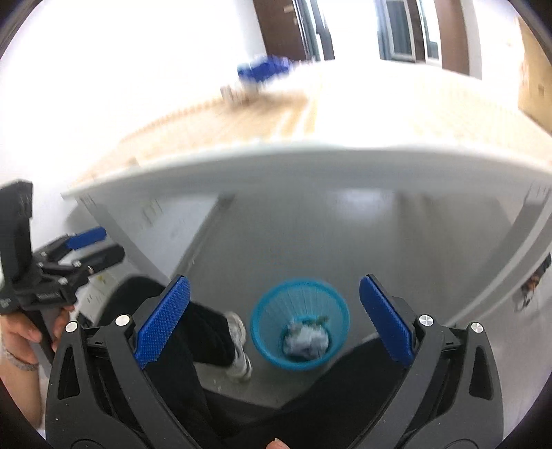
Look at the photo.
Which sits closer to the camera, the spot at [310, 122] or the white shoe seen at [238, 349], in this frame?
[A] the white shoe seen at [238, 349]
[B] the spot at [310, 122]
[B] the spot at [310, 122]
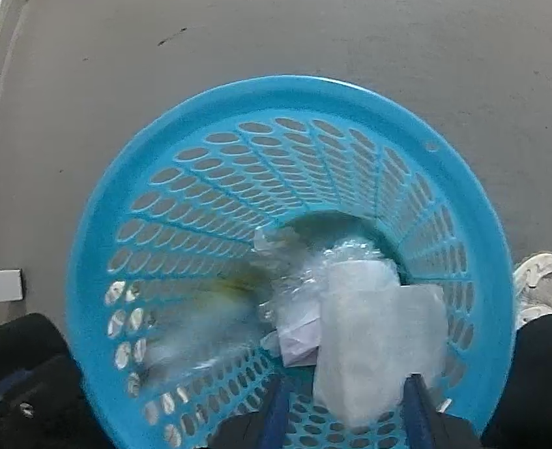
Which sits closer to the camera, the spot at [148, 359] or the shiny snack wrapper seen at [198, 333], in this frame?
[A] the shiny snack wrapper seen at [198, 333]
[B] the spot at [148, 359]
[B] the spot at [148, 359]
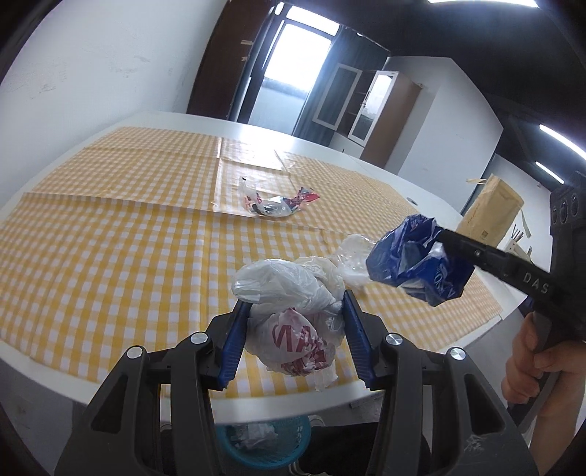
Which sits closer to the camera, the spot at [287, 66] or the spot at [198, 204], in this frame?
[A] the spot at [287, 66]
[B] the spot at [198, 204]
[B] the spot at [198, 204]
